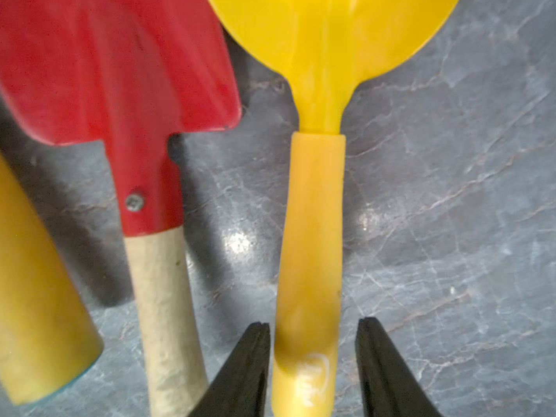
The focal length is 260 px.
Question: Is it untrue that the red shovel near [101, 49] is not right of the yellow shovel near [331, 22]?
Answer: no

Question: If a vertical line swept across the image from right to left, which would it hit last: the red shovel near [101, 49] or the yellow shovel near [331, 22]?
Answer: the red shovel

